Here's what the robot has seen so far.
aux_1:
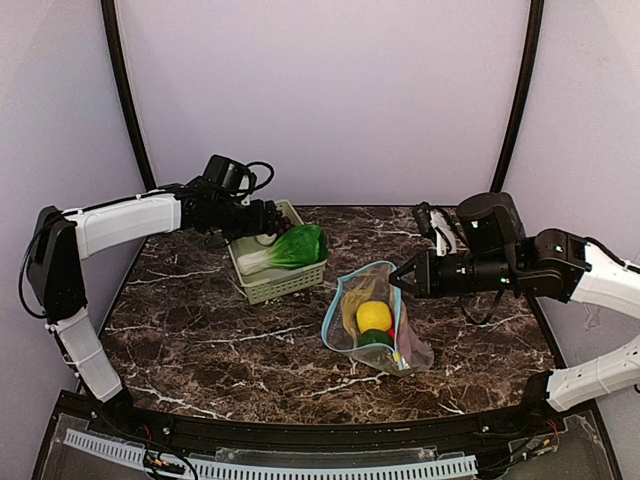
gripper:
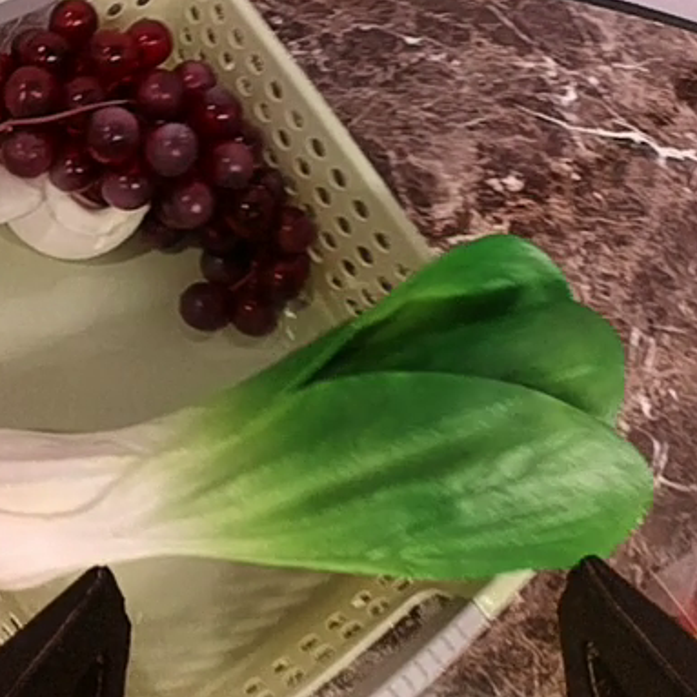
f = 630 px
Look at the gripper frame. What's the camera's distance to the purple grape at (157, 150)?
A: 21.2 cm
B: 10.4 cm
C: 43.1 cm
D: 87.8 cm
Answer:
A
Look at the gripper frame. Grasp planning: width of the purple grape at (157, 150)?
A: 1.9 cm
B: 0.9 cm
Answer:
A
